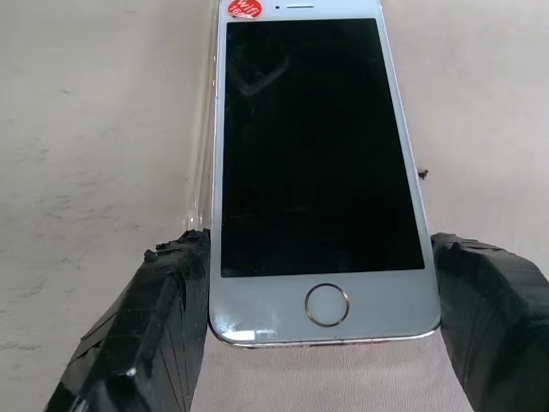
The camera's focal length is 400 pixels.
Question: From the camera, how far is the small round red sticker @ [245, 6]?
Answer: I'd estimate 136 mm.

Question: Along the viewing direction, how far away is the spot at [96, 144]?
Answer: It's 128 mm away.

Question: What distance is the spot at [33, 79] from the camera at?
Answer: About 133 mm.

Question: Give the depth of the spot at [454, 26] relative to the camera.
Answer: Roughly 156 mm.

